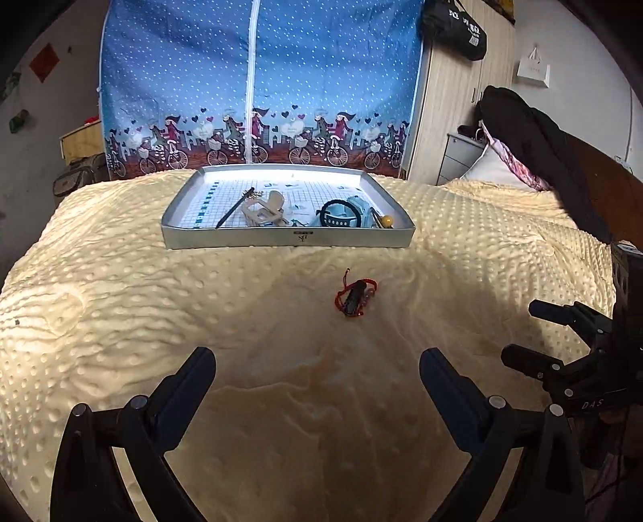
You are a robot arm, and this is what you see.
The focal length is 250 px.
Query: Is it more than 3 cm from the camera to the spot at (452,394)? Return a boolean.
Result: true
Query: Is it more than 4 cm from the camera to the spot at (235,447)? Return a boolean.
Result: true
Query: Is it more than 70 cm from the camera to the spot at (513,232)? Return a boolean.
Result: false
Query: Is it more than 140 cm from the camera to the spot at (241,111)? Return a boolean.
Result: false
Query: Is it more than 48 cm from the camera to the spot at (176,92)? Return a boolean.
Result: true
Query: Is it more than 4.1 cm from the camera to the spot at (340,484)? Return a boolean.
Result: true
